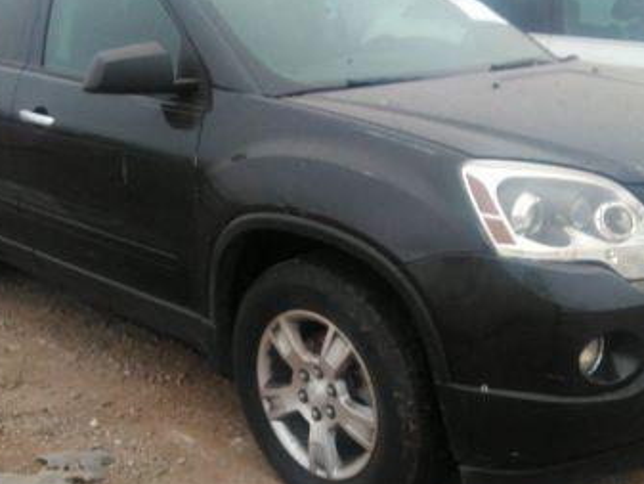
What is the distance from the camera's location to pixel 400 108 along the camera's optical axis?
9.12 ft

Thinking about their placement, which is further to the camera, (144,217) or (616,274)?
(144,217)

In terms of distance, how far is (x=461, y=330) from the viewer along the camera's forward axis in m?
2.36

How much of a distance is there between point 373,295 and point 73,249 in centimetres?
152

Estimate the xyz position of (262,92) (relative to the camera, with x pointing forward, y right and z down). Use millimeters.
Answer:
(2900, -185, -462)

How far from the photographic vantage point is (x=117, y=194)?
3303 millimetres

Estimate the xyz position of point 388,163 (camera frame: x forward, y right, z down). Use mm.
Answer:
(2519, 180, -211)

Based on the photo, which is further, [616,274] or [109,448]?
[109,448]

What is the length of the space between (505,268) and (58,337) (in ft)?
8.67

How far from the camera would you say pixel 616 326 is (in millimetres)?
2275

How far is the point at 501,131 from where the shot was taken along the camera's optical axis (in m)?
2.60

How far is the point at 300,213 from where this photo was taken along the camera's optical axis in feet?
8.71

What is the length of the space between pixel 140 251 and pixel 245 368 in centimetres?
61

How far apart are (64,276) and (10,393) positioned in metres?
0.53

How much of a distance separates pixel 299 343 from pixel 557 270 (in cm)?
88

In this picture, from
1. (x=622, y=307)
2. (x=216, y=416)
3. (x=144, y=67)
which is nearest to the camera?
(x=622, y=307)

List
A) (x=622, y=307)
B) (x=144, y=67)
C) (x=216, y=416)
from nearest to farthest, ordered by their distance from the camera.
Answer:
1. (x=622, y=307)
2. (x=144, y=67)
3. (x=216, y=416)

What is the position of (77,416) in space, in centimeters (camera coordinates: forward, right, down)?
(357, -95, 67)

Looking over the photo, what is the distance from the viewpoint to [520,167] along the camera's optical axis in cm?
242

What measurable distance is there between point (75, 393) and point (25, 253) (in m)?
0.65

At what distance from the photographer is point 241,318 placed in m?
2.95

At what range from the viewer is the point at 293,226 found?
2.68 meters

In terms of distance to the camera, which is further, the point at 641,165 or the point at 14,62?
the point at 14,62
